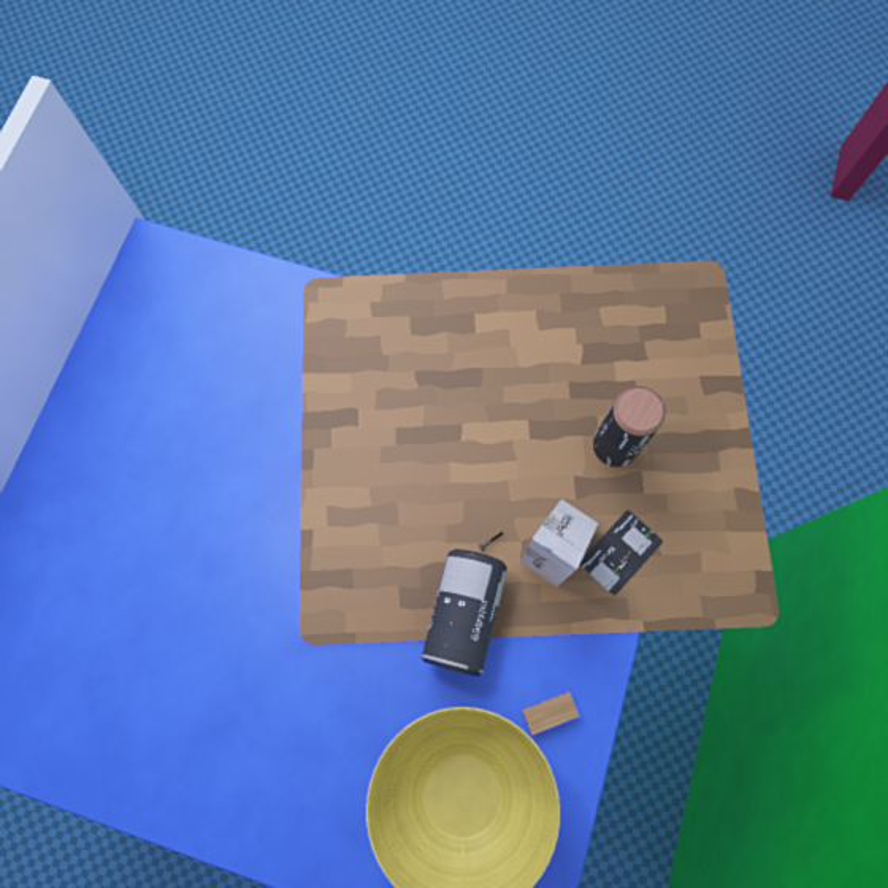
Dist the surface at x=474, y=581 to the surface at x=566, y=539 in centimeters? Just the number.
10.6

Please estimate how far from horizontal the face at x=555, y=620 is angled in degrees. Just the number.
0

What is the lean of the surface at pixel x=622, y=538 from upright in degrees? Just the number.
90

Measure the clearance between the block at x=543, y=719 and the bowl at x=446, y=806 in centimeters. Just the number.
3.0

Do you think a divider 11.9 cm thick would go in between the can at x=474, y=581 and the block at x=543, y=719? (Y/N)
N

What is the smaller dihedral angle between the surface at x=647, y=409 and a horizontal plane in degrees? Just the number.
0

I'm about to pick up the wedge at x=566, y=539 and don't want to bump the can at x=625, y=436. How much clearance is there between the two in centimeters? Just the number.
6.3

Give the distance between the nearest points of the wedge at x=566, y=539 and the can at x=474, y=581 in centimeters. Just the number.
2.0

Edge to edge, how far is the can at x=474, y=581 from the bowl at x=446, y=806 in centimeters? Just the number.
3.4

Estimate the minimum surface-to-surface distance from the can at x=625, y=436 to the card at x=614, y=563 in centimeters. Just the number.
5.0

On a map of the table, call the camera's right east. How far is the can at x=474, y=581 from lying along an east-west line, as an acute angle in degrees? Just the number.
75

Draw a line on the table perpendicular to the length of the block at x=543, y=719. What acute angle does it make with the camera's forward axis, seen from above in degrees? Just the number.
20

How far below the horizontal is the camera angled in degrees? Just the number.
74

